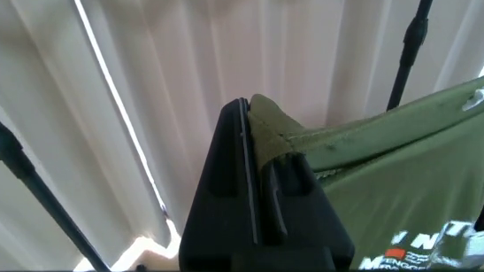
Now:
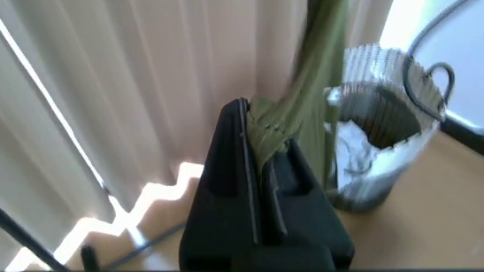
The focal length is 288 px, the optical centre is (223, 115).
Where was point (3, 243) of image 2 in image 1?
[70, 251]
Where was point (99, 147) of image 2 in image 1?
[166, 175]
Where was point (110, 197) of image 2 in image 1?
[168, 221]
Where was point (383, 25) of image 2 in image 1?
[477, 71]
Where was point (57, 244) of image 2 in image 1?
[115, 260]
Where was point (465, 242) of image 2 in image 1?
out of view
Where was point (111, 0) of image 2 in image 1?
[198, 44]
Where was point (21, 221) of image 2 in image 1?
[89, 233]
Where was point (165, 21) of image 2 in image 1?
[245, 63]
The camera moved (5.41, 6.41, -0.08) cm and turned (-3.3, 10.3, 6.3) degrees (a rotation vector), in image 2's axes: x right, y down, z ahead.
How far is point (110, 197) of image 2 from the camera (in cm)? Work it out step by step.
Same point in image 1: (168, 221)
Lens distortion: small
With the camera's turn undone = (168, 221) rotated by (3.3, -10.3, -6.3) degrees = (125, 216)
Parallax in y = 216 − 197 = 19 px
Pixels from centre = 216 − 115 = 101 px
Depth = (focal length × move down − pixels from centre × move ahead) / parallax = (288 × 6.41 − 101 × (-0.08)) / 19 = (1846.08 − (-8.08)) / 19 = 1854.16 / 19 = 97.6 cm
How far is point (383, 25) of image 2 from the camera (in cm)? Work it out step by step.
Same point in image 1: (477, 71)
Lens distortion: too large to triangulate
Depth by eye ≈ 127.5 cm
